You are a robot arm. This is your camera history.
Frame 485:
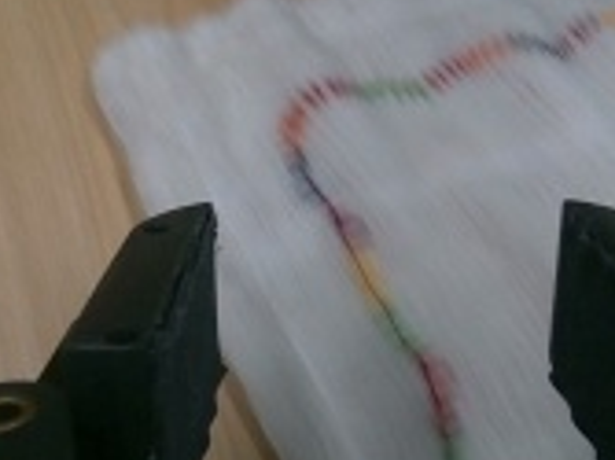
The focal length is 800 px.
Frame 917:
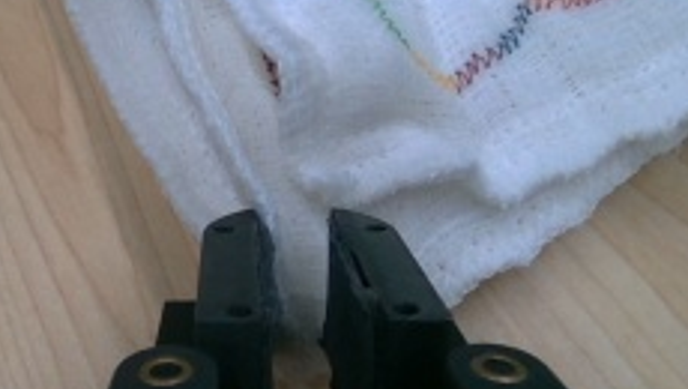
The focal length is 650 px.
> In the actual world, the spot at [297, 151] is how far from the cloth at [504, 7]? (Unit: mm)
51 mm.
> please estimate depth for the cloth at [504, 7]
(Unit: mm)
121 mm.
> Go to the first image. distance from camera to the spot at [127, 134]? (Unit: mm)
149 mm.
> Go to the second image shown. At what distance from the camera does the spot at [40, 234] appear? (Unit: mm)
119 mm.
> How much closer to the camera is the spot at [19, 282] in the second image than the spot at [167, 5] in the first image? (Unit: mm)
49 mm.
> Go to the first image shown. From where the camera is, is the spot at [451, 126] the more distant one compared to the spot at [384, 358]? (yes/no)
Yes.
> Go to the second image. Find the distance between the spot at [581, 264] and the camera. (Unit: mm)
139 mm.
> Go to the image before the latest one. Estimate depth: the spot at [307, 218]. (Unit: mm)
145 mm.
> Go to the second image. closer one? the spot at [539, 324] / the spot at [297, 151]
The spot at [297, 151].
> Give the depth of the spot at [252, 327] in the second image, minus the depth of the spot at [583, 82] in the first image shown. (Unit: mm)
-94 mm.
